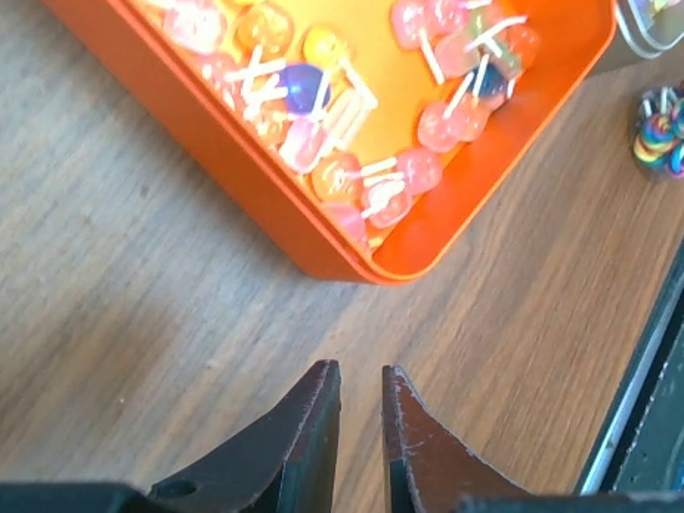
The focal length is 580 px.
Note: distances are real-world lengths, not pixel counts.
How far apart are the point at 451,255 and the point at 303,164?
92 mm

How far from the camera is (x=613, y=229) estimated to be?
0.346 metres

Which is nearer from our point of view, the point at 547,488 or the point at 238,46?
the point at 238,46

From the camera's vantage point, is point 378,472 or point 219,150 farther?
point 378,472

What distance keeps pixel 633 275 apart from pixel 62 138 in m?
0.323

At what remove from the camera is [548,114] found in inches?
9.38

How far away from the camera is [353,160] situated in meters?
0.253

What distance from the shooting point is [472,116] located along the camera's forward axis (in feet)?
0.913

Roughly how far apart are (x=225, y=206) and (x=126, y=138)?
0.043 m

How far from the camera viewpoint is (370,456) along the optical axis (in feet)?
0.871

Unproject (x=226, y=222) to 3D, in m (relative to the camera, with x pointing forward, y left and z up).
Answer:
(0.235, 0.046, 0.013)

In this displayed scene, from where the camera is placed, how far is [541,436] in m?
0.317

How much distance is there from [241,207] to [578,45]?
18.0cm

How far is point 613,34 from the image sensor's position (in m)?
0.275

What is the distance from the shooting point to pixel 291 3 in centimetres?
24.6

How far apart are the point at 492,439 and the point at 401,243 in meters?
0.129

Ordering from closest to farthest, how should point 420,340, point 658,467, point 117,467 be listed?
point 117,467
point 420,340
point 658,467

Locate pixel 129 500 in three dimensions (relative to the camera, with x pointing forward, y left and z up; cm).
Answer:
(3.4, 1.3, -1.4)

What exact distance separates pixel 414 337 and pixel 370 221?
0.062m

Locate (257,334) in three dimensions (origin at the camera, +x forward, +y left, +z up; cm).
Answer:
(24.1, 3.4, -3.2)

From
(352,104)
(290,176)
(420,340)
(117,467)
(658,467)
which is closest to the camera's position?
(290,176)

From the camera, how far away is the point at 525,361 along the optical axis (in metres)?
0.311

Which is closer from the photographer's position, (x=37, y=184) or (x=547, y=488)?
(x=37, y=184)
